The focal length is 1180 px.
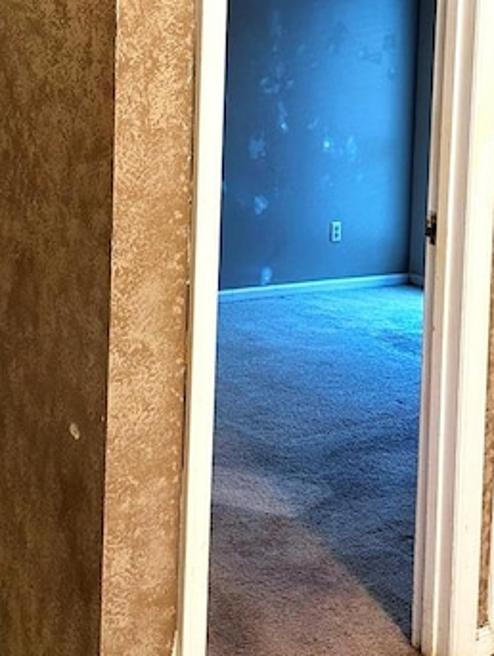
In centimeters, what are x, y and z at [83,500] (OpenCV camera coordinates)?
(-27, 28, 203)

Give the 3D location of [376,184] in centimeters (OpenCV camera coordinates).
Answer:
(79, -87, 707)

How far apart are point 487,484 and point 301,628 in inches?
22.0

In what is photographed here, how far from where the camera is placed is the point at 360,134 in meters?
6.92

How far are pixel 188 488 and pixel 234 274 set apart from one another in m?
4.59

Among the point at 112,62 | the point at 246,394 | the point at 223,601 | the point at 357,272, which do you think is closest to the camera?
the point at 112,62

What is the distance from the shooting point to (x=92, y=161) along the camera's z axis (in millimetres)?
1908

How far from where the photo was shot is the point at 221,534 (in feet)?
10.7

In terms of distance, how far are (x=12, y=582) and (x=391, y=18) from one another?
5.32 metres

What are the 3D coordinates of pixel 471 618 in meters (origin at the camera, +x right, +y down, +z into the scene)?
(0.47, 0.60, 2.55)

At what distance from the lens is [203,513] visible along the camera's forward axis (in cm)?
209

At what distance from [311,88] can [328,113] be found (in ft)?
0.65

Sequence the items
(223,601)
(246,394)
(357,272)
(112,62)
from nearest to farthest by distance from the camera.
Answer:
(112,62), (223,601), (246,394), (357,272)

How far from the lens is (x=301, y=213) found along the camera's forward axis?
22.2 ft

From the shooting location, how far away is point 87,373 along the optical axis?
1.99 meters

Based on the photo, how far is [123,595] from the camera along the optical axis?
2.04 m

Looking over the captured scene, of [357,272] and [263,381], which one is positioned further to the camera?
[357,272]

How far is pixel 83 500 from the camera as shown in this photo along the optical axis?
80.1 inches

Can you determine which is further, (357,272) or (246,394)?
(357,272)

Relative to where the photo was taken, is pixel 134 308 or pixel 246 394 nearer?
pixel 134 308

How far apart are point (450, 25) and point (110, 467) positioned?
110 cm

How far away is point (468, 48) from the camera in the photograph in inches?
89.9

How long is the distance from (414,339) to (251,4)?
2072 mm
